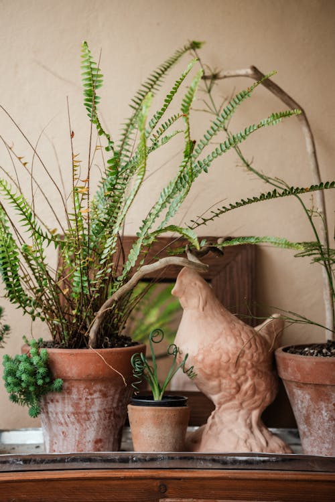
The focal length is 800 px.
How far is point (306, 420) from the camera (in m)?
1.264
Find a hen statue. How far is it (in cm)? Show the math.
Location: (228, 369)
Endpoints: (192, 269), (252, 451)
Span in pixels = √((252 - 192)² + (451 - 269)²) = 192 px
Real span ≈ 30.3 cm
Distance = focal length × real span / span in pixels = 800 × 30.3 / 192 = 126.2 cm
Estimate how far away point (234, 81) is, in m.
1.518
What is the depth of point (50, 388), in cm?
122.6
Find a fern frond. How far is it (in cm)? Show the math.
Location: (145, 91)
Endpoints: (119, 159), (191, 41)
Span in pixels = √((191 - 119)² + (159 - 41)²) = 138 px
Real span ≈ 22.7 cm
Distance = focal length × real span / span in pixels = 800 × 22.7 / 138 = 131.6 cm
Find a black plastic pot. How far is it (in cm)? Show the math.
Location: (160, 403)
Endpoints: (130, 401), (187, 401)
Span in pixels = 187 - 130 = 57 px
Real span ≈ 8.7 cm
Distance = focal length × real span / span in pixels = 800 × 8.7 / 57 = 122.1 cm
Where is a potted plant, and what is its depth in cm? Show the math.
Location: (159, 406)
Endpoints: (157, 328), (159, 450)
Span in pixels = √((159 - 157)² + (450 - 328)²) = 122 px
Real span ≈ 18.3 cm
Distance = focal length × real span / span in pixels = 800 × 18.3 / 122 = 120.0 cm
